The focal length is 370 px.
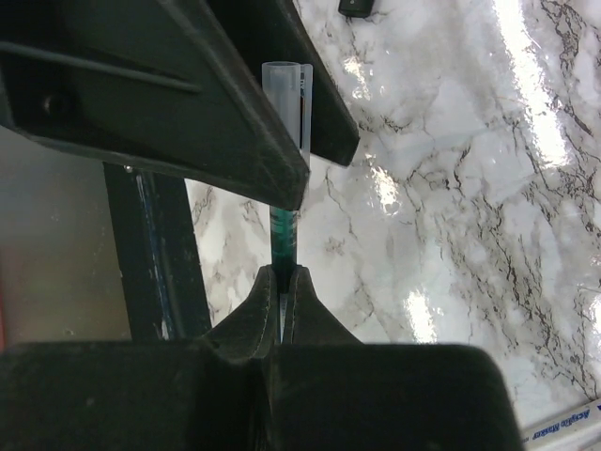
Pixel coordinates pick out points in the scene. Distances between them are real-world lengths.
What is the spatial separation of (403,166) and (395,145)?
0.016m

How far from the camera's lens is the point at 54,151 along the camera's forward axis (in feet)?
1.565

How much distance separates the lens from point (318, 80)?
0.384 ft

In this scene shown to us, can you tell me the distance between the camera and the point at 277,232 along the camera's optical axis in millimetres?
132

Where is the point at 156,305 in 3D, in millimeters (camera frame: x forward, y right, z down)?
(377, -151, 80)

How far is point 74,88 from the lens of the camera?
0.327 feet

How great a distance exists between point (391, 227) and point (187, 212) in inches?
7.84

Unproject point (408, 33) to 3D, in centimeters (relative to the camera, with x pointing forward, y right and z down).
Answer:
(24.0, 6.9, -12.7)

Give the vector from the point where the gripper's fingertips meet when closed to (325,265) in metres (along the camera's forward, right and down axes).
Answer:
(0.129, 0.023, 0.009)

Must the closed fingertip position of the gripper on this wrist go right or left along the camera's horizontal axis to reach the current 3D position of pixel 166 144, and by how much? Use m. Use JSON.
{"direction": "left", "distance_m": 0.030}

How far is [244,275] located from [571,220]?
23.5 centimetres

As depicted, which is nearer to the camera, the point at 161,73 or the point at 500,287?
the point at 161,73

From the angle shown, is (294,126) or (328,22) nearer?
(294,126)

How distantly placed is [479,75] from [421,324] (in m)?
0.159

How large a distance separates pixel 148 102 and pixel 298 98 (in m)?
0.044

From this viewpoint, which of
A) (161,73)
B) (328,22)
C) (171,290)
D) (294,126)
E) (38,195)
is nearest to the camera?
(161,73)

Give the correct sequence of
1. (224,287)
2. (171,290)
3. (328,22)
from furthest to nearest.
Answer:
(171,290), (224,287), (328,22)

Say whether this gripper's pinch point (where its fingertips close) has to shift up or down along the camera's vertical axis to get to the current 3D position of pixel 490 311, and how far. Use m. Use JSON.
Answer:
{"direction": "down", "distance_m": 0.031}

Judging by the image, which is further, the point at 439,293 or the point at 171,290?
the point at 171,290

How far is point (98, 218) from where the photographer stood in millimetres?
427

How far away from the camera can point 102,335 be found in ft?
1.410

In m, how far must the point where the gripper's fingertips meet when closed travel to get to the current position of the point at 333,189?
0.135

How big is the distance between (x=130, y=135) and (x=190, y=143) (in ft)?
0.066

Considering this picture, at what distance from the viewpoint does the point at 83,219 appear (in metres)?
0.444

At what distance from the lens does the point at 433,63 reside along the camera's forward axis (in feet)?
0.764

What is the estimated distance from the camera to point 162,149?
3.85 inches

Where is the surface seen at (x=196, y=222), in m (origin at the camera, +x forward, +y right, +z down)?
(0.347, -0.100, -0.005)
